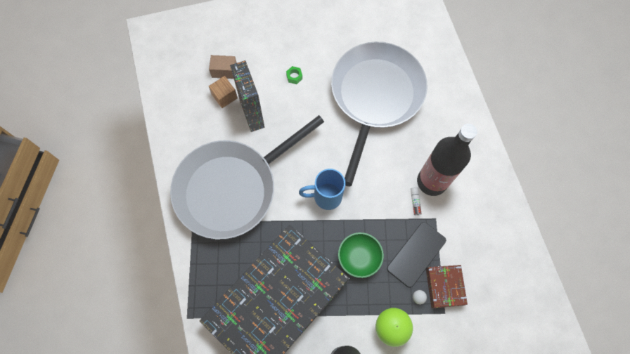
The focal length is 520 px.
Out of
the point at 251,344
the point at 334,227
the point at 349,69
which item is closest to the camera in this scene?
the point at 251,344

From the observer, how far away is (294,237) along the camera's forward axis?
1143mm

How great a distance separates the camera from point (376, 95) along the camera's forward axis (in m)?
1.318

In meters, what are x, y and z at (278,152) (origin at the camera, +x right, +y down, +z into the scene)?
(-0.087, -0.057, 1.215)

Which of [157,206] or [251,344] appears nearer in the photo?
[251,344]

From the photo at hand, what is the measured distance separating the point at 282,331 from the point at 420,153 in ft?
1.776

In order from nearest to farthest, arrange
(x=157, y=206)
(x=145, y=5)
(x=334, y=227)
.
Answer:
(x=334, y=227), (x=157, y=206), (x=145, y=5)

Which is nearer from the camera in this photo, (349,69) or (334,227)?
(334,227)

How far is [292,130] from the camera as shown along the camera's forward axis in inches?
50.74

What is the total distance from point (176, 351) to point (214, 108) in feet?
3.573

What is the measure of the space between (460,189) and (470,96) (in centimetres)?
25.4

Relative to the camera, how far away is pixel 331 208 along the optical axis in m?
1.211

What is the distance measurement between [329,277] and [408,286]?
0.186 metres

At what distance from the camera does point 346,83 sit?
4.359 ft

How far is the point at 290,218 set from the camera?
1.217 metres

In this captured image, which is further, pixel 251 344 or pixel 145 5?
pixel 145 5

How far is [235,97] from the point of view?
1.302 meters

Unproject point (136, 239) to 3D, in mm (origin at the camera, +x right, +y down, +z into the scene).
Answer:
(-725, 255, 2086)

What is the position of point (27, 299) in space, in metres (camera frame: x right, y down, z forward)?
(-1.121, 0.478, 2.006)

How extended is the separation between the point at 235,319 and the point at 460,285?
49.8cm

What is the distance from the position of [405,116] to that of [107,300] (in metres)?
1.413

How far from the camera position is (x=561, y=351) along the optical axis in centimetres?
112.8

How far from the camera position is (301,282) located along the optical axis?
3.646 ft
